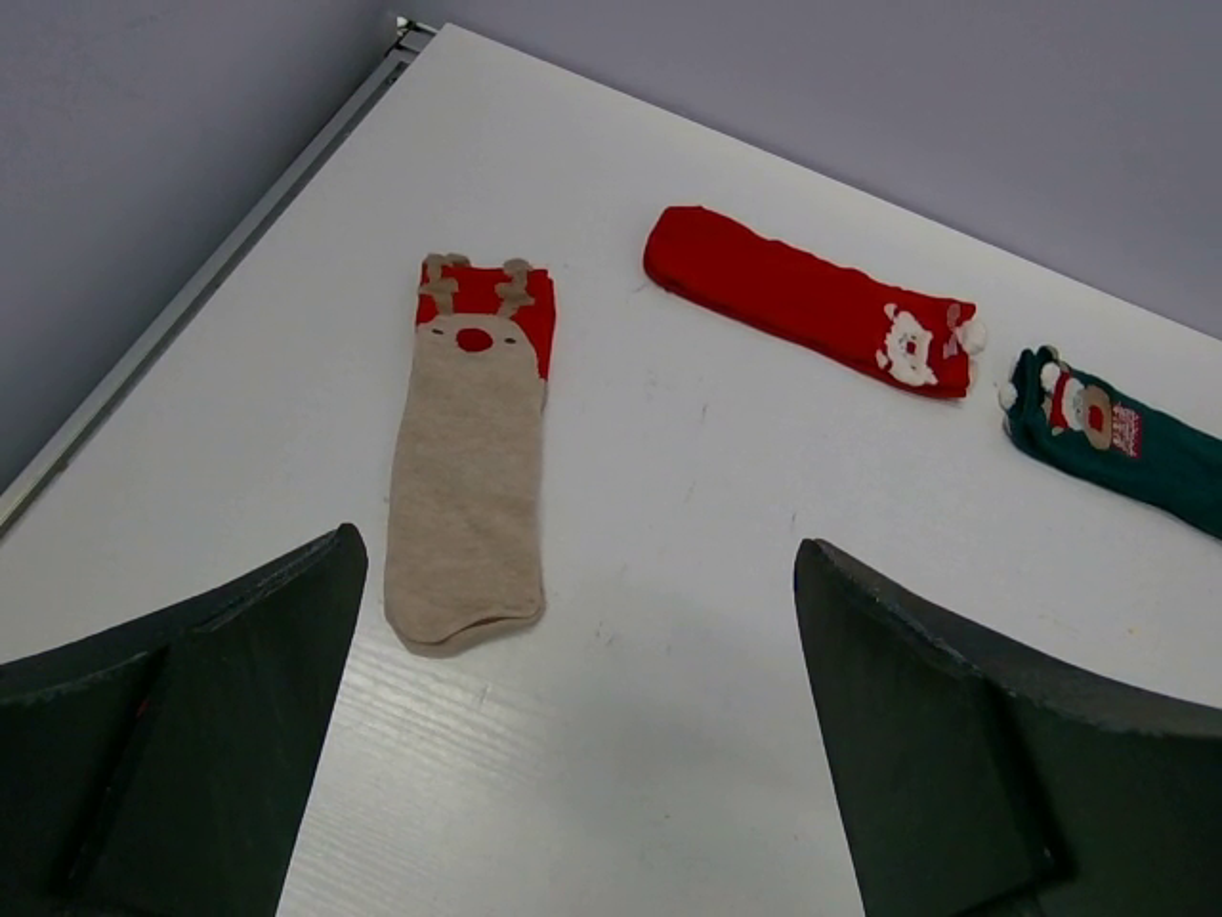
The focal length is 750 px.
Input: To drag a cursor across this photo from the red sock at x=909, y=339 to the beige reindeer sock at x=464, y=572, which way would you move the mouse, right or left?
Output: left
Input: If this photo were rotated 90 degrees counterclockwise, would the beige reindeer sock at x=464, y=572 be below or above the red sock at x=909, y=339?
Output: below
